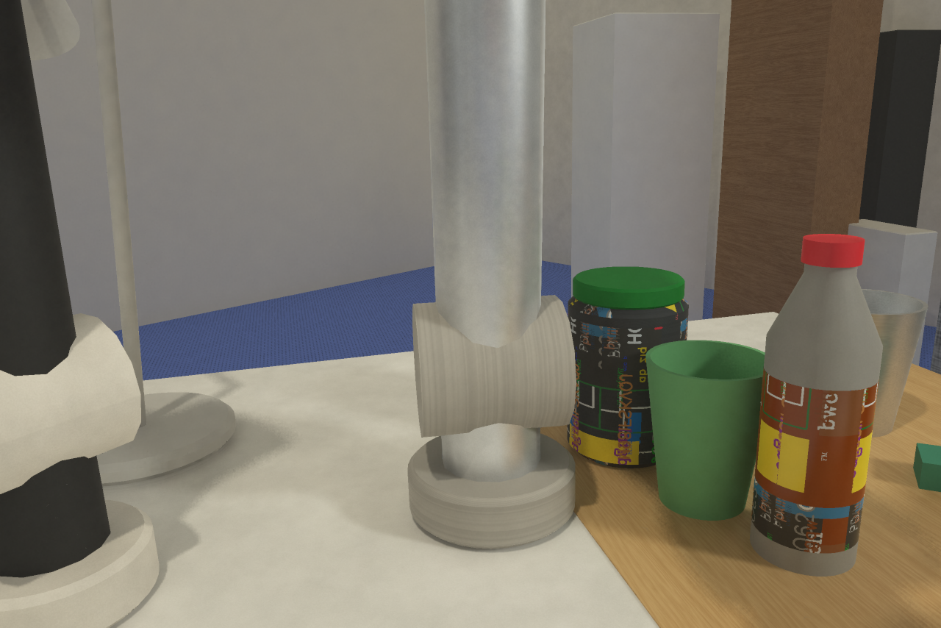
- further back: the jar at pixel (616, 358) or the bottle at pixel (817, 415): The jar
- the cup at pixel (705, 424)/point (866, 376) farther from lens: The cup at pixel (705, 424)
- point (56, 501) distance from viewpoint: 377 mm
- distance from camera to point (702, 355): 509 mm
